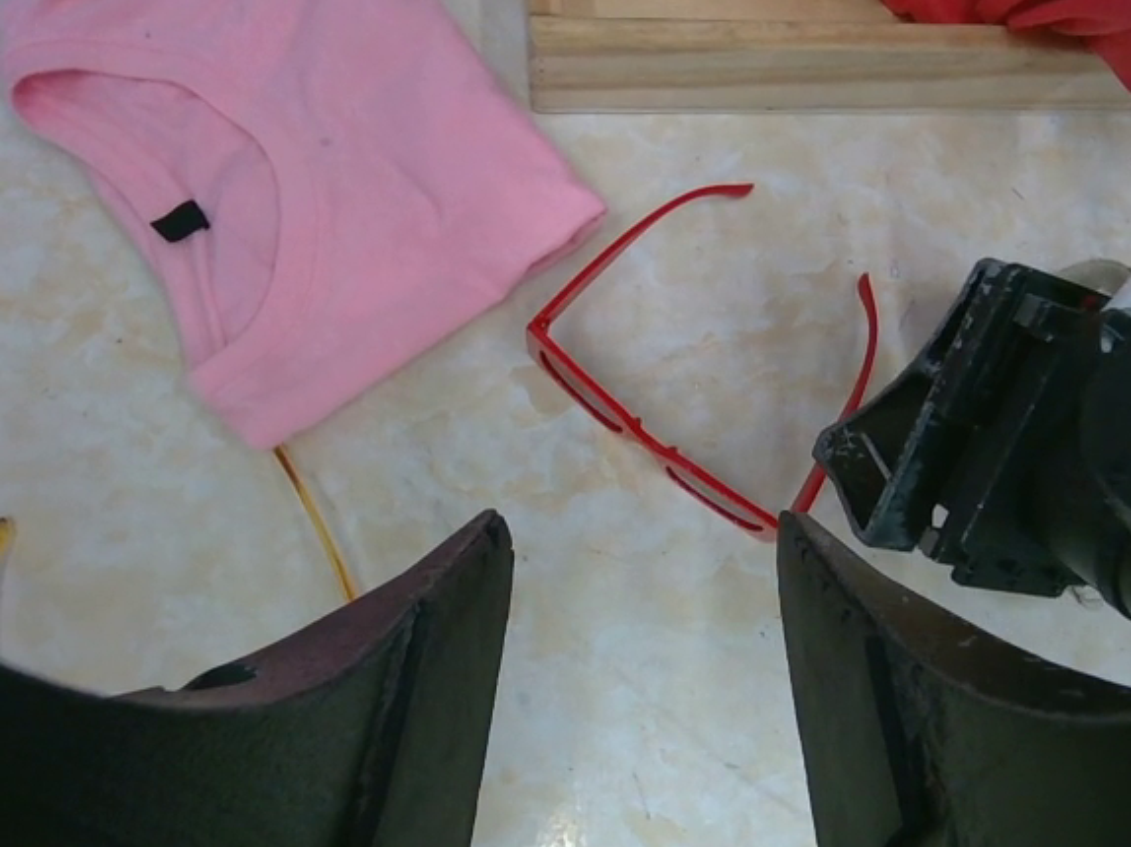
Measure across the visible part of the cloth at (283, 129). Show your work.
Actual size ≈ 17.9 cm
Edge pixels: (128, 233), (450, 19)
Size in the image = sqrt((450 - 128)^2 + (233 - 19)^2) = 387 px
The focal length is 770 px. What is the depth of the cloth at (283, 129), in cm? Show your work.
Distance from the camera = focal length * actual size / size in the image = 770 * 17.9 / 387 = 35.6 cm
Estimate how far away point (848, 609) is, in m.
0.098
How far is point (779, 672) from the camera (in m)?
0.349
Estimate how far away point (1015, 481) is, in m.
0.229
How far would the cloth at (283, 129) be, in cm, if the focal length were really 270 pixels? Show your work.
Distance from the camera = focal length * actual size / size in the image = 270 * 17.9 / 387 = 12.5 cm
